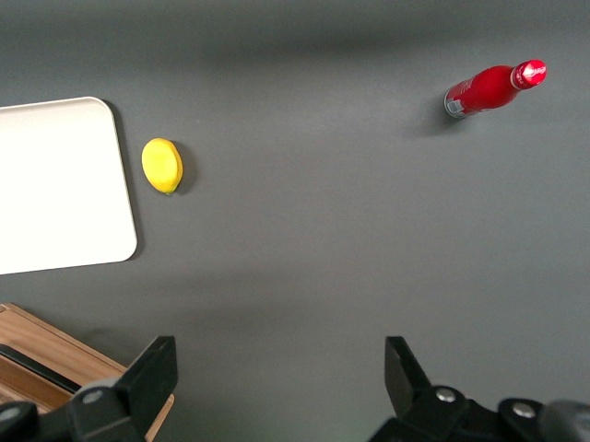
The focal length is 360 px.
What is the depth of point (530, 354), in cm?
63.9
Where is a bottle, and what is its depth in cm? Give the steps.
Pixel: (492, 87)
Edge pixels: (486, 69), (504, 105)
Size in pixels = sqrt((504 - 486)**2 + (105 - 69)**2) = 40 px
Physical size ~ 4.9 cm
Depth = focal length * physical size / size in pixels = 360 * 4.9 / 40 = 44.1 cm
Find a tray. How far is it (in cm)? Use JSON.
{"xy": [65, 183], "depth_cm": 58.2}
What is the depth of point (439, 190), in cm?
58.9
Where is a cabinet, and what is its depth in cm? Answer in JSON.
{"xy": [56, 354], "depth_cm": 58.0}
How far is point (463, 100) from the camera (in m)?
0.493
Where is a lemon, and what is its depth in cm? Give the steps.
Pixel: (161, 165)
Edge pixels: (157, 138), (169, 193)
Size in pixels = sqrt((169 - 157)**2 + (193 - 138)**2) = 56 px
Physical size ~ 8.6 cm
Depth = focal length * physical size / size in pixels = 360 * 8.6 / 56 = 55.3 cm
